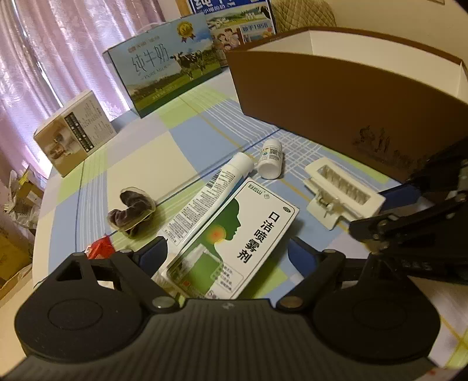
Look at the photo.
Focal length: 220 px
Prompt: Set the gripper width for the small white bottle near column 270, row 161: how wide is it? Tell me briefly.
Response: roughly 26 millimeters

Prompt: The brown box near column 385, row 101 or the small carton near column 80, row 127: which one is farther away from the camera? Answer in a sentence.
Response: That's the small carton.

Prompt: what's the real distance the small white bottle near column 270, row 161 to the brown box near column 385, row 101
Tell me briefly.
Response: Close to 138 millimeters.

